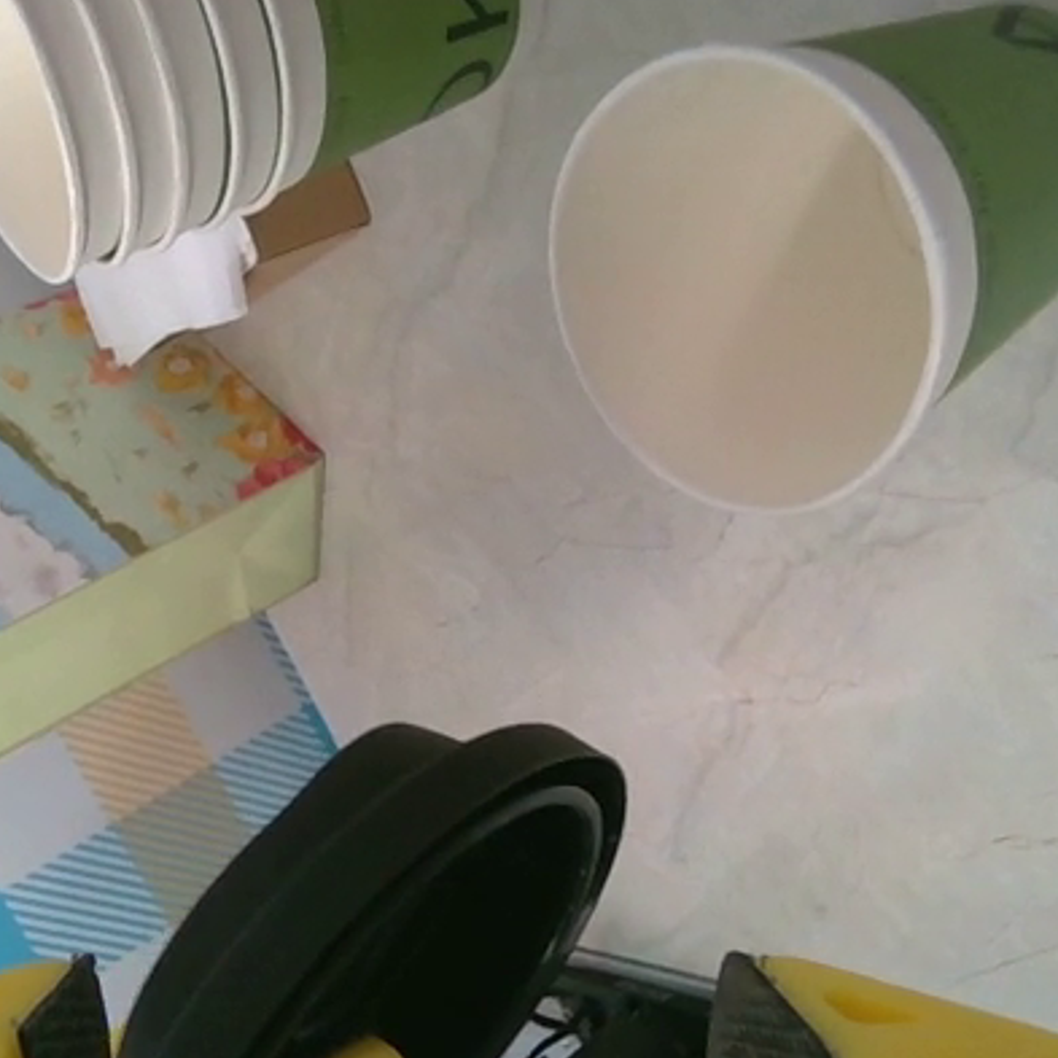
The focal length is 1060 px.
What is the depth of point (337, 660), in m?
0.715
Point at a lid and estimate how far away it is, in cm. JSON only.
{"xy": [343, 959], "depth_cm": 10.7}
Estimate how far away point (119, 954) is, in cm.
75.7
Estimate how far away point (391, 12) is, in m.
0.290
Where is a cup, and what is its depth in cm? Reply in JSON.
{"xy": [806, 232], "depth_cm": 25.3}
